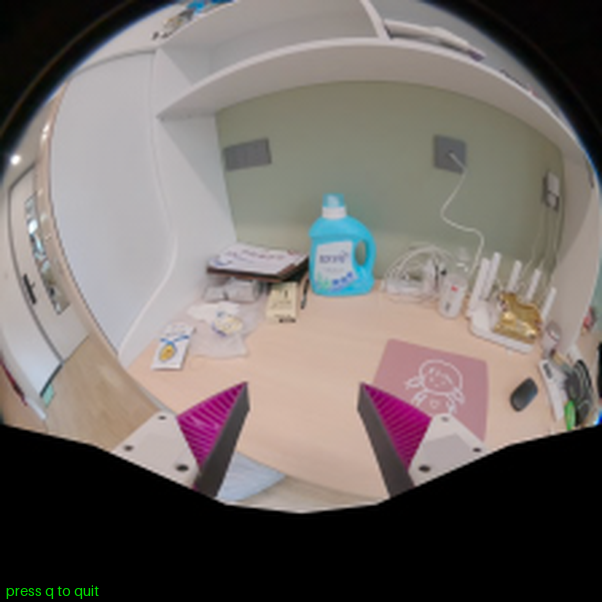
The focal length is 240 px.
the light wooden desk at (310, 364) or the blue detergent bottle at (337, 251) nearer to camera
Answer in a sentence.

Comparing the light wooden desk at (310, 364) with the blue detergent bottle at (337, 251), the nearer to the camera is the light wooden desk.

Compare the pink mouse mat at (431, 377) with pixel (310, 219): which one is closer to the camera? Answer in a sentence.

In this photo, of the pink mouse mat at (431, 377) and pixel (310, 219), the one closer to the camera is the pink mouse mat at (431, 377).

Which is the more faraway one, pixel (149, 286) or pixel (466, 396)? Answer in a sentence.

Of pixel (149, 286) and pixel (466, 396), the one with the larger depth is pixel (149, 286).

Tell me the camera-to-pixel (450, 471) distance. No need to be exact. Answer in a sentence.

From where the picture was taken, pixel (450, 471) is about 0.05m away.

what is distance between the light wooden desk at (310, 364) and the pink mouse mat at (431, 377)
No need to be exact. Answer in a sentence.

The distance separating the light wooden desk at (310, 364) and the pink mouse mat at (431, 377) is roughly 0.26m.

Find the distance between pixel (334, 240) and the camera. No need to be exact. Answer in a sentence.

Pixel (334, 240) appears at a camera distance of 0.57m.

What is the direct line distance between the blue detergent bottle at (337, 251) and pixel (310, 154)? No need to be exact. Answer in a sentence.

Pixel (310, 154) lies at a distance from the blue detergent bottle at (337, 251) of about 0.29m.

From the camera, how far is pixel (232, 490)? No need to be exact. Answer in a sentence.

Looking through the camera, pixel (232, 490) is about 0.64m away.

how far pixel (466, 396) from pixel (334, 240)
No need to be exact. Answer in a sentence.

The straight-line distance between pixel (466, 396) and pixel (334, 240) is 0.47m.

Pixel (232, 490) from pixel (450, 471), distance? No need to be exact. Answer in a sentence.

The direct distance between pixel (232, 490) and pixel (450, 471) works out to 0.94m.

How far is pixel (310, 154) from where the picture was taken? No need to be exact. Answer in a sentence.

The camera is separated from pixel (310, 154) by 0.57m.

